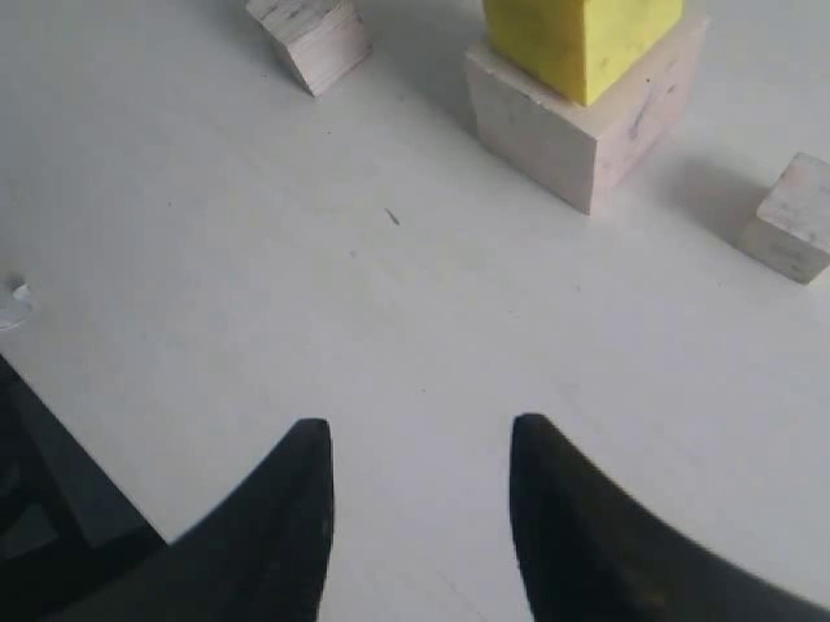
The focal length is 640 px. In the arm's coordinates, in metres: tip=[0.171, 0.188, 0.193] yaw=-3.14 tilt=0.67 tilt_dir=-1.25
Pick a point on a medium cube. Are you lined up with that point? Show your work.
Medium cube: at (310, 38)
Where the gripper would land, going straight down: (507, 468)
Gap right in the picture ≈ -0.110 m
Gap up in the picture ≈ 0.248 m
Picture right, in the arm's axes = (cos(yaw), sin(yaw)) = (cos(-3.14), sin(-3.14)) = (-1.000, -0.002)
Picture up, in the arm's axes = (-sin(yaw), cos(yaw)) = (0.002, -1.000)
Move = gap right · picture right + gap up · picture up = -0.110 · (-1.000, -0.002) + 0.248 · (0.002, -1.000) = (0.110, -0.248) m
Target = tip + move = (0.171, 0.188) + (0.110, -0.248) = (0.281, -0.060) m
Length of the move = √(0.110² + (-0.248)²) = 0.271 m
Lined up (within 0.02 m)? 0.271 ≥ 0.02, so no
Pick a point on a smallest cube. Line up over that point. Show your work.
Smallest cube: at (794, 219)
Where the gripper would land, going straight down: (507, 468)
Gap right in the picture ≈ 0.133 m
Gap up in the picture ≈ 0.110 m
Picture right, in the arm's axes = (cos(yaw), sin(yaw)) = (cos(-3.14), sin(-3.14)) = (-1.000, -0.002)
Picture up, in the arm's axes = (-sin(yaw), cos(yaw)) = (0.002, -1.000)
Move = gap right · picture right + gap up · picture up = 0.133 · (-1.000, -0.002) + 0.110 · (0.002, -1.000) = (-0.133, -0.110) m
Target = tip + move = (0.171, 0.188) + (-0.133, -0.110) = (0.038, 0.078) m
Length of the move = √((-0.133)² + (-0.110)²) = 0.173 m
Lined up before moving (within 0.02 m)? 0.173 ≥ 0.02, so no
